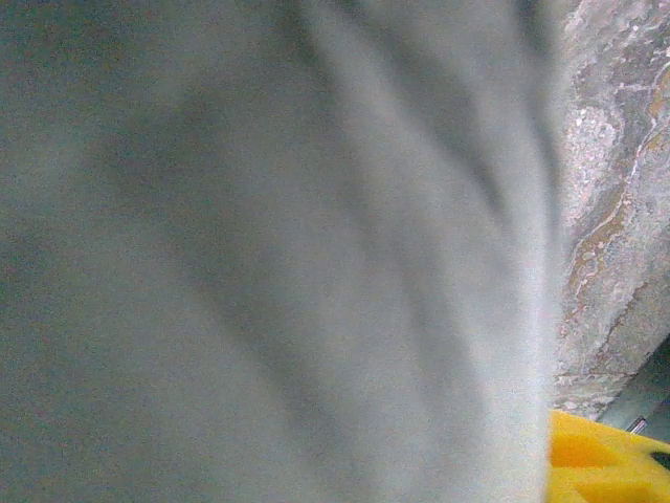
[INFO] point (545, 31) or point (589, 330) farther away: point (589, 330)
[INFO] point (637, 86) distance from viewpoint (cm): 14.3
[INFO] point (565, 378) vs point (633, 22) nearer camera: point (633, 22)
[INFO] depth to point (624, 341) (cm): 23.2
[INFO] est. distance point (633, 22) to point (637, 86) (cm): 2.2
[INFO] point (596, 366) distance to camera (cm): 24.5
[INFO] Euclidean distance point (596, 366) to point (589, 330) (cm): 3.7
